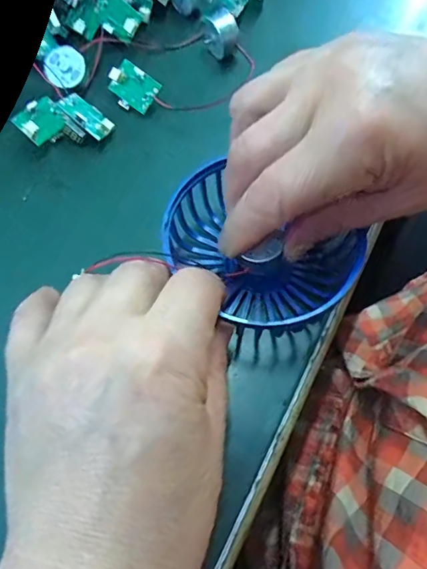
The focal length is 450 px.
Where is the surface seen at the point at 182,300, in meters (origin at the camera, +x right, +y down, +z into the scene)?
(-0.011, 0.005, 0.157)

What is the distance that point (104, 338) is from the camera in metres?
0.143

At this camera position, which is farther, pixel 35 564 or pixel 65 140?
pixel 65 140

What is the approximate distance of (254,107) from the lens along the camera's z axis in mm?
186

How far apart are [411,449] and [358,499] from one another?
0.141ft

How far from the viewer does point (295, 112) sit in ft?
0.549

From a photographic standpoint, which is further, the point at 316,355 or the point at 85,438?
the point at 316,355

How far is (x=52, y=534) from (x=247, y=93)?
17.2 centimetres

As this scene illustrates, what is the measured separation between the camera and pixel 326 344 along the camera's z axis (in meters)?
0.217

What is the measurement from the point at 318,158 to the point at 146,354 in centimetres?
9.0

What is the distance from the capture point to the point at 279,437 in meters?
0.202

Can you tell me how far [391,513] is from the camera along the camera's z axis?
0.716 feet

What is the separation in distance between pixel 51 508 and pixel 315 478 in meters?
0.216

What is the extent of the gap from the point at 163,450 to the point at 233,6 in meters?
0.290

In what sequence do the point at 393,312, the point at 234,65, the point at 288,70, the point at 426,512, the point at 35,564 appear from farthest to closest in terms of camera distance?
1. the point at 393,312
2. the point at 234,65
3. the point at 426,512
4. the point at 288,70
5. the point at 35,564

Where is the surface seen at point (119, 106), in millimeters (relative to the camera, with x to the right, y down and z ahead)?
(-57, -109, 276)

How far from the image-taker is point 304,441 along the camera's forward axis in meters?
0.338

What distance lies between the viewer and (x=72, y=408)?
0.136 meters

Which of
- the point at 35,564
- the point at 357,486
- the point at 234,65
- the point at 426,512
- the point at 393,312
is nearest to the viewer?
the point at 35,564

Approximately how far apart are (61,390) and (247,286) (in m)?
0.110

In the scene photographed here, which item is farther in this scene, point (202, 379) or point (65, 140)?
point (65, 140)

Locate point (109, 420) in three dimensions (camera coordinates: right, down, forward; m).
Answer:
(-0.030, 0.040, 0.132)

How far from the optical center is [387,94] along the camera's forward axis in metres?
0.150
